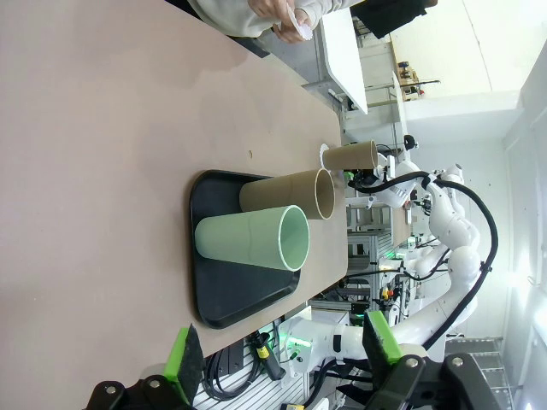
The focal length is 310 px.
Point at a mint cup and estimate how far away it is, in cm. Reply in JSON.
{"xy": [268, 238], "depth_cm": 37.8}
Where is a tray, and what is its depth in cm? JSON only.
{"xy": [232, 290], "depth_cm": 53.5}
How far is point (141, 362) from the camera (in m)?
0.36
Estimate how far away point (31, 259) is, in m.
0.25
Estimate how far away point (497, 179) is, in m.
4.09
